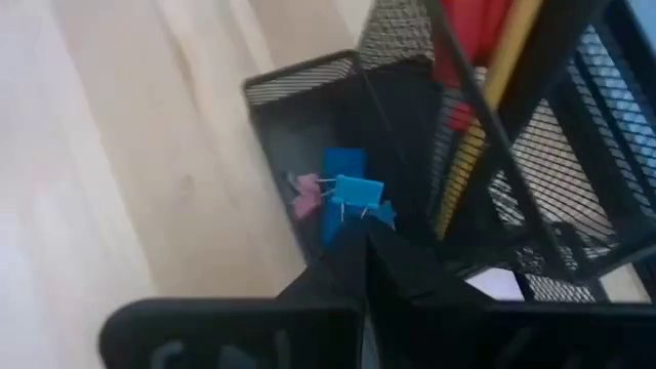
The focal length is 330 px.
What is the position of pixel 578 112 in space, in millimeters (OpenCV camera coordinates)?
(147, -43, 192)

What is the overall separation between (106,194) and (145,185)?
0.057 ft

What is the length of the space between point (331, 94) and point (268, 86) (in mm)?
38

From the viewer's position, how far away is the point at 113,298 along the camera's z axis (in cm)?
14.8

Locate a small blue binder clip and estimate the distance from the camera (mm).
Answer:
[358,192], 162 mm

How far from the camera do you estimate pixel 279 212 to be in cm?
16.5

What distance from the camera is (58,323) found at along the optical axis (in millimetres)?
143

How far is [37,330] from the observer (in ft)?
0.464

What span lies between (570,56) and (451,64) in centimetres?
3.8

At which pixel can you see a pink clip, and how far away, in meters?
(304,195), 0.165 meters

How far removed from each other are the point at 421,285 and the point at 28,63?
0.203 m

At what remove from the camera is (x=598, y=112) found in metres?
0.188

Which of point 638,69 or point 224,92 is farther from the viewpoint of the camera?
point 224,92

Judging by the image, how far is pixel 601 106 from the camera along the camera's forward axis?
0.187 metres

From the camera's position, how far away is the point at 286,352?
0.036 meters

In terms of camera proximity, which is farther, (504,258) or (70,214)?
(70,214)

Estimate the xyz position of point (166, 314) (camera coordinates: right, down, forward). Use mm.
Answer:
(-17, 13, 35)

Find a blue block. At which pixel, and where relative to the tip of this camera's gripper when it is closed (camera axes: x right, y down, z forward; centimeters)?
(343, 165), offset (-0.2, -2.9, 6.0)

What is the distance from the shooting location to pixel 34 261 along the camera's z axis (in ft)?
0.477

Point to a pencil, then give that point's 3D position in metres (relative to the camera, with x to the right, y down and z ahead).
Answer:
(503,70), at (0.058, -0.038, 0.108)

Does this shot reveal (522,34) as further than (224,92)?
No
